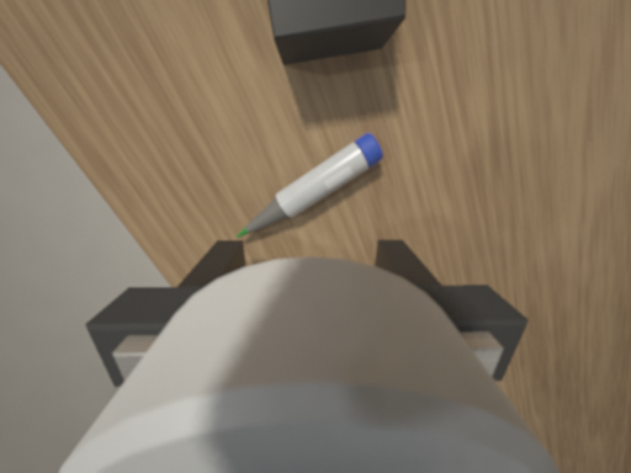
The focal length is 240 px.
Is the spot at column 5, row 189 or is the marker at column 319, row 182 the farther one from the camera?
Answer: the spot at column 5, row 189
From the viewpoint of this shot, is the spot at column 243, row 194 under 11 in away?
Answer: yes
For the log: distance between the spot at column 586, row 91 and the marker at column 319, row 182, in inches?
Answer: 5.5 in
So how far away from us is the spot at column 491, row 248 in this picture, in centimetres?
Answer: 15.0 cm
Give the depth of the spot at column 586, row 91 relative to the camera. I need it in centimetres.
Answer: 12.0 cm
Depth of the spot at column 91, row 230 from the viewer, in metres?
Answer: 1.098 m
